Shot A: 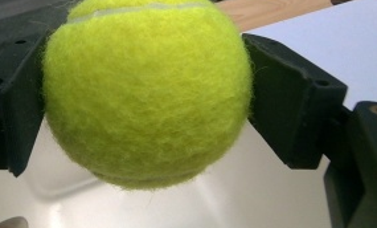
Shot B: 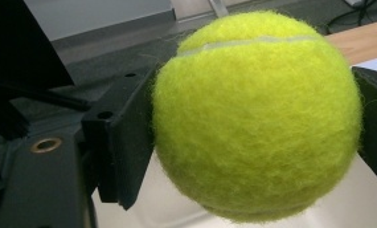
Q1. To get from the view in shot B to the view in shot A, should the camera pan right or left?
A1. Right

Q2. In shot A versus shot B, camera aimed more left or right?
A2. Right

